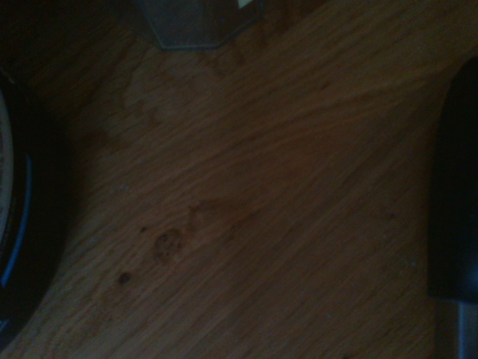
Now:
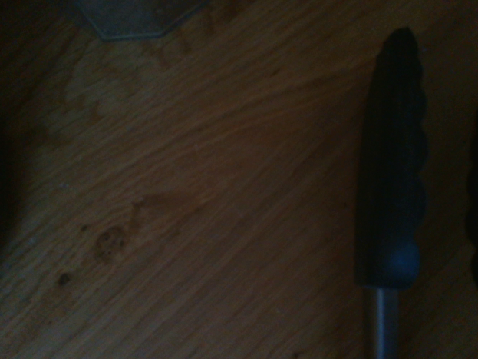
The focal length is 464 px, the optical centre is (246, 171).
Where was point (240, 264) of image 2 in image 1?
[290, 267]
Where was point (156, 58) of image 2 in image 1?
[211, 69]
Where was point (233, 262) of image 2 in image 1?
[284, 265]
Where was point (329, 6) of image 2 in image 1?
[377, 23]
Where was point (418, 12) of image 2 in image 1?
[461, 32]
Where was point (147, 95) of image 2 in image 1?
[202, 104]
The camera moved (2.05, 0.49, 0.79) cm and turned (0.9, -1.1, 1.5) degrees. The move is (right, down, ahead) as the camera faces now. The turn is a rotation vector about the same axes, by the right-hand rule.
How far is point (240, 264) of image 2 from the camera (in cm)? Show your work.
In image 1: (290, 267)
Lens distortion: small
With the camera's turn undone = (290, 267) rotated by (-0.9, 1.1, -1.5) degrees = (302, 274)
Parallax in x = 302 - 240 = 62 px
Pixels from centre = 302 - 246 = 56 px
Depth = (focal length * move right - pixels from centre * move ahead) / parallax = (464 * 2.05 - 56 * 0.79) / 62 = (951.2 - 44.24) / 62 = 906.96 / 62 = 14.6 cm
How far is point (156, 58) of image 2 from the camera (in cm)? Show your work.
In image 1: (211, 69)
Lens distortion: small
With the camera's turn undone = (211, 69) rotated by (-0.9, 1.1, -1.5) degrees = (217, 78)
Parallax in x = 217 - 156 = 61 px
Pixels from centre = 217 - 246 = -29 px
Depth = (focal length * move right - pixels from centre * move ahead) / parallax = (464 * 2.05 - (-29) * 0.79) / 61 = (951.2 - (-22.91)) / 61 = 974.11 / 61 = 16.0 cm
